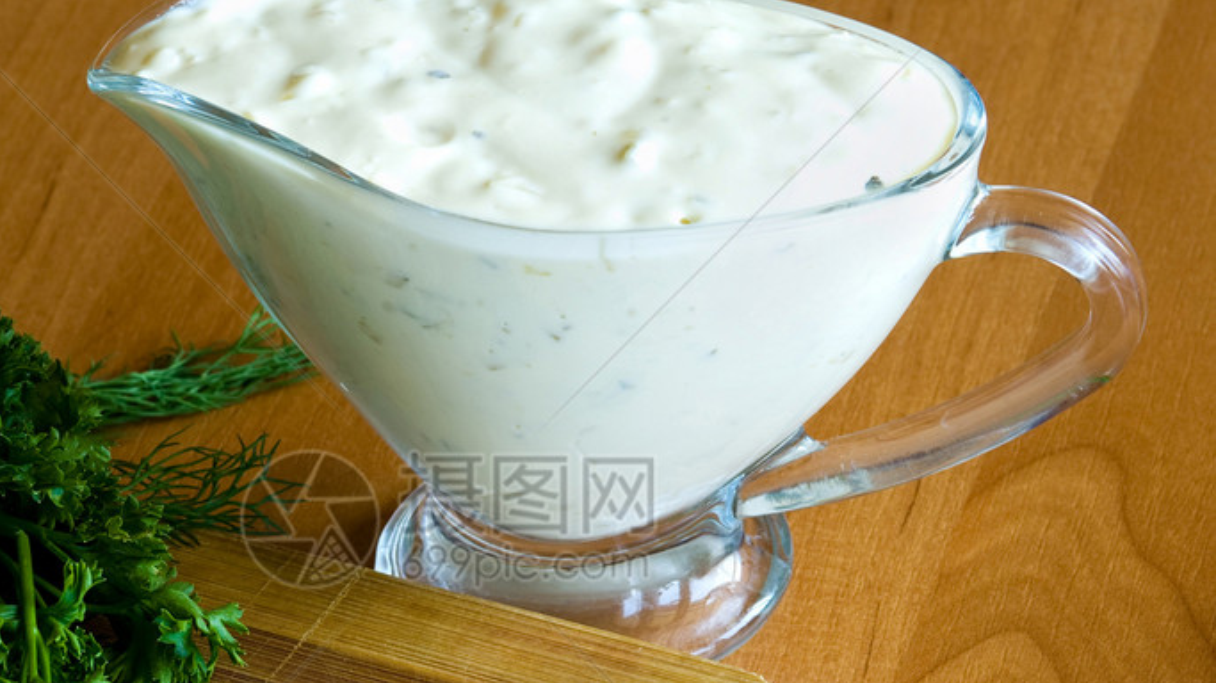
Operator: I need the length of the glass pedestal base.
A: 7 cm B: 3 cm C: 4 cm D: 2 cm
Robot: A
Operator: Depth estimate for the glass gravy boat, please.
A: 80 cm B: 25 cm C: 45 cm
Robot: C
